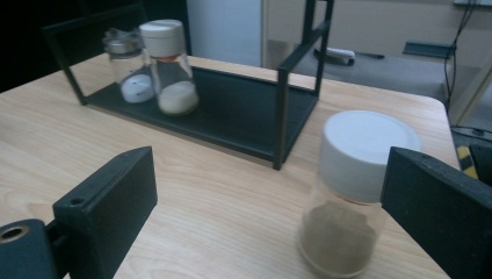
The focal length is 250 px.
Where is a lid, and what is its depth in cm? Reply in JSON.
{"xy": [362, 133], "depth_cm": 15.9}
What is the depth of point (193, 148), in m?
0.35
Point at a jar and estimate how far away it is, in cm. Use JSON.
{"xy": [161, 31], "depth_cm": 33.1}
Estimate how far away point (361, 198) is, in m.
0.16
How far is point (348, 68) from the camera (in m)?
2.13
